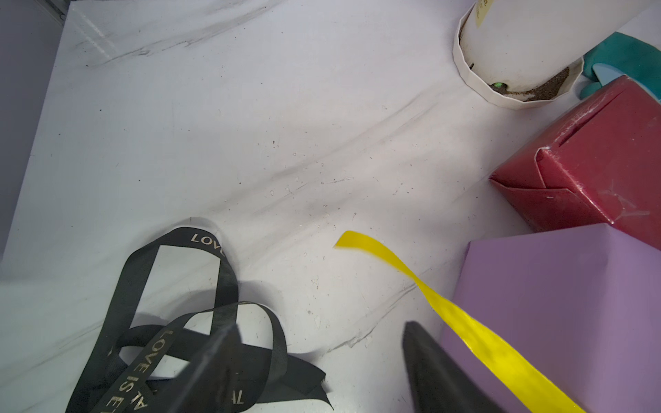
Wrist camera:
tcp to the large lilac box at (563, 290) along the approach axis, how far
4.2 centimetres

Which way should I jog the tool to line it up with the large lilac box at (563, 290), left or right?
right

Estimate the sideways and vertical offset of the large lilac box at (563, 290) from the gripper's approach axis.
right: 14.6 centimetres / down: 2.0 centimetres

